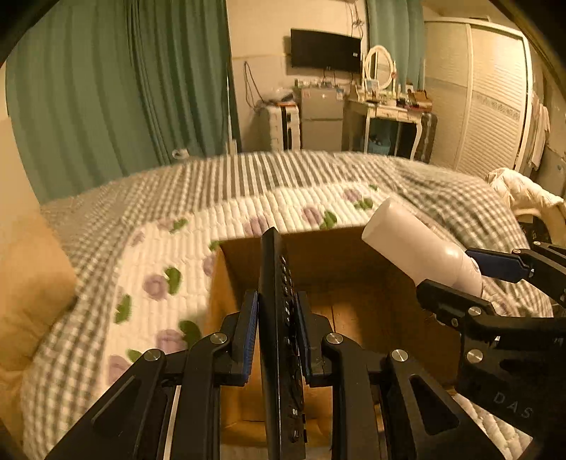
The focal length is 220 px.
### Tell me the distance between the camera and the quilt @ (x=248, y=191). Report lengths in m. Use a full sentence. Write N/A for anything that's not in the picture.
The distance between the lens and the quilt @ (x=248, y=191) is 0.44m.

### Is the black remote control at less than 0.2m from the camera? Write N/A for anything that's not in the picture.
Yes

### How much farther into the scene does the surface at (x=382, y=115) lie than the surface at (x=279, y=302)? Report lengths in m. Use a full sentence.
The extra depth of the surface at (x=382, y=115) over the surface at (x=279, y=302) is 1.52m.

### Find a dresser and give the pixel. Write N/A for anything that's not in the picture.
(x=386, y=113)

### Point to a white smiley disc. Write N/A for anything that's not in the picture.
N/A

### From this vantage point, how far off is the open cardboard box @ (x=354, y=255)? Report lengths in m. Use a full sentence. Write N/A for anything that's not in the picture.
The open cardboard box @ (x=354, y=255) is at a depth of 0.24m.

